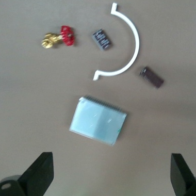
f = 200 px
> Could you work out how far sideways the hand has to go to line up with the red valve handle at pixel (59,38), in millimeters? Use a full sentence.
The arm's lateral step to align the jaws with the red valve handle at pixel (59,38) is 156 mm to the left.
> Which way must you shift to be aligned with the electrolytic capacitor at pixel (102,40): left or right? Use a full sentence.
Relative to the end effector, the electrolytic capacitor at pixel (102,40) falls on the left.
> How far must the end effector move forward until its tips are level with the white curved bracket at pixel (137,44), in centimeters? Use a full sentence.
The approach-axis offset between the TCP and the white curved bracket at pixel (137,44) is 35.9 cm.
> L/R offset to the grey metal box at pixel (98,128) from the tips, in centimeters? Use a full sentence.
The off-center distance of the grey metal box at pixel (98,128) from the gripper centerline is 6.2 cm to the left.
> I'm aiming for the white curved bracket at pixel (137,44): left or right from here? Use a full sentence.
Horizontally, the white curved bracket at pixel (137,44) is offset from the gripper to the right.
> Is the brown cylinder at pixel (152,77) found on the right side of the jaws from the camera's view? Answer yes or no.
Yes.
